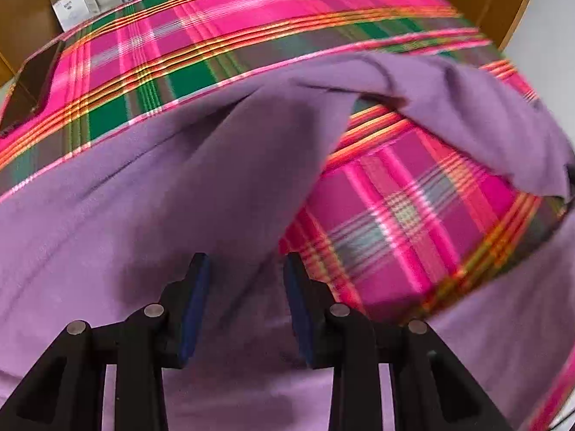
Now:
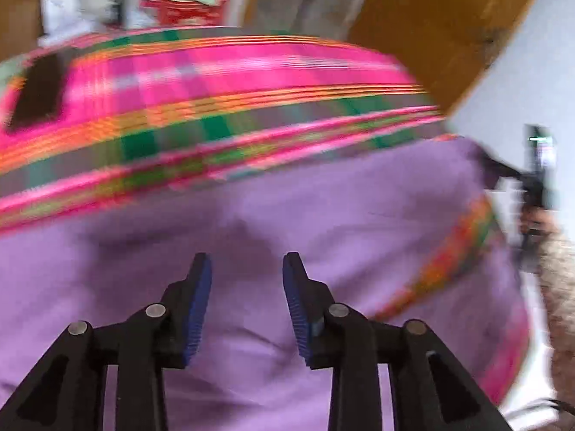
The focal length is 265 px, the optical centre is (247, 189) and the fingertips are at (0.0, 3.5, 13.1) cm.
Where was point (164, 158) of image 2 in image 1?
[134, 124]
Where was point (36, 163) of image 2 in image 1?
[21, 158]
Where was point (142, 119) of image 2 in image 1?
[117, 87]
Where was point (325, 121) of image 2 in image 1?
[337, 47]
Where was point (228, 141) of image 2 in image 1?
[211, 88]
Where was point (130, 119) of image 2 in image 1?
[105, 91]
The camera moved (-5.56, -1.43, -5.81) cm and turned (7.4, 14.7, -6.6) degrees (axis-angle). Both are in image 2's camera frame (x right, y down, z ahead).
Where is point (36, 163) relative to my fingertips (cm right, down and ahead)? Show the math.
Match in image 1: (21, 158)
Lens distortion: too large to triangulate
Estimated depth ≈ 18.9 cm
Right of the camera ≈ -19.9 cm
Down from the camera ≈ -2.4 cm
Offset = (right, down, depth) - fingertips = (-19.9, -2.4, 18.9) - (0.0, 3.5, 13.1) = (-19.9, -5.9, 5.8) cm
Between the fingers? no
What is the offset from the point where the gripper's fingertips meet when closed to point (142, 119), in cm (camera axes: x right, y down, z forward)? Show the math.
Match in image 1: (117, 87)
Lens distortion: too large to triangulate
Estimated depth ≈ 24.3 cm
Right of the camera ≈ -10.5 cm
Down from the camera ≈ -7.1 cm
Offset = (right, down, depth) - fingertips = (-10.5, -7.1, 24.3) - (0.0, 3.5, 13.1) = (-10.5, -10.6, 11.2) cm
Between the fingers? no
